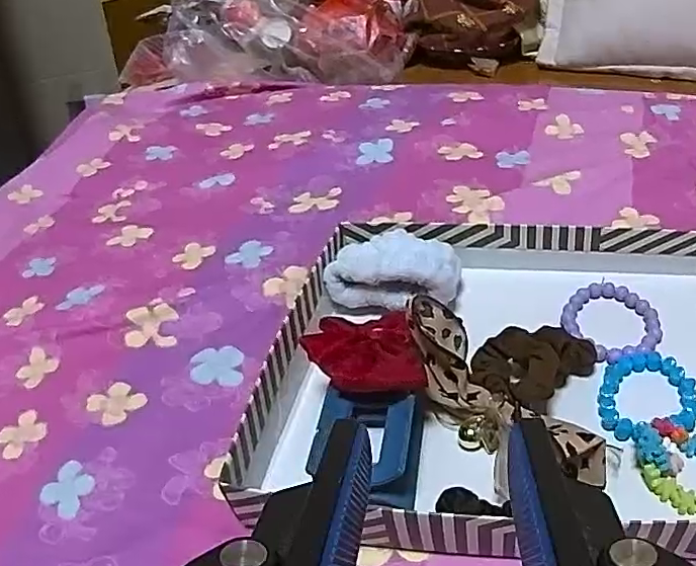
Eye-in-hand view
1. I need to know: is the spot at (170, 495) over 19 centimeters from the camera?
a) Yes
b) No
a
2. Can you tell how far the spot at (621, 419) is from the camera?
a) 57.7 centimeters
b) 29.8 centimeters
b
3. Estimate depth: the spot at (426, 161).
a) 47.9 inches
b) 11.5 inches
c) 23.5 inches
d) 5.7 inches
c
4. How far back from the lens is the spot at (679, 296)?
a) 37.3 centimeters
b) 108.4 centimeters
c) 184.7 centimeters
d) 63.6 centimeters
a
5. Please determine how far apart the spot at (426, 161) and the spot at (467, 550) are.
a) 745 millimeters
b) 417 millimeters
b
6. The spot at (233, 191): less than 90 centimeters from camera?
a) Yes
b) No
a
